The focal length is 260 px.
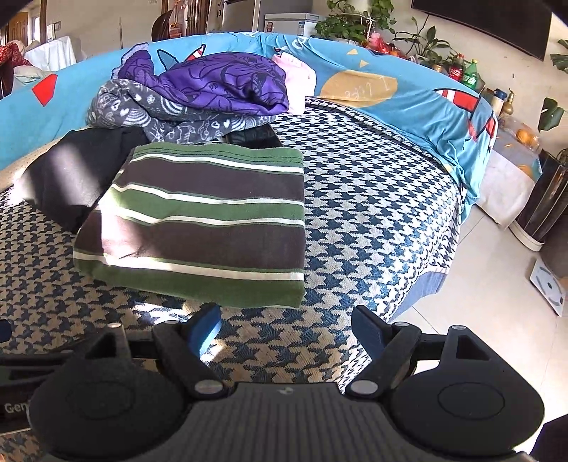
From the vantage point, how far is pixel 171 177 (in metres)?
0.237

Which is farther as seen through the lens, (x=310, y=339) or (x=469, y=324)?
(x=469, y=324)

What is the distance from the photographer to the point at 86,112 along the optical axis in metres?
0.363

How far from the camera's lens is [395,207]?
31.3 cm

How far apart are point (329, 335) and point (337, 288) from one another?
1.69 inches

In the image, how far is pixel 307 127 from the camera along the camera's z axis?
1.446 feet

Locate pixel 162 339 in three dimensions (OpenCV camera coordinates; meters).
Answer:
(-0.042, 0.032, 0.081)

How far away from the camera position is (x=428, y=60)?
3.656 feet

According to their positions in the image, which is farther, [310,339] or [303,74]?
[303,74]

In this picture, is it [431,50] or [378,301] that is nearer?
[378,301]

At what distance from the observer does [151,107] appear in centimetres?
28.3

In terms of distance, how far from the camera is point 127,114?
26.8 cm

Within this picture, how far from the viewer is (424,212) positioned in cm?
33.0

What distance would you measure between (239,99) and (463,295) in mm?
827

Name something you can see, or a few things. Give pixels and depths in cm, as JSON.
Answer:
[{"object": "folded garment", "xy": [202, 220], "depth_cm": 21.7}, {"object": "blue printed sheet", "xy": [408, 95], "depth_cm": 40.3}, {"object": "houndstooth bed cover", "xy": [372, 227], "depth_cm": 28.3}]

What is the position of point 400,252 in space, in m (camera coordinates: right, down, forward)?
(0.131, 0.006, 0.280)

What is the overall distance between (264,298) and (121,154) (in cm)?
26.0

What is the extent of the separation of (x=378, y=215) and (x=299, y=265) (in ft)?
0.489
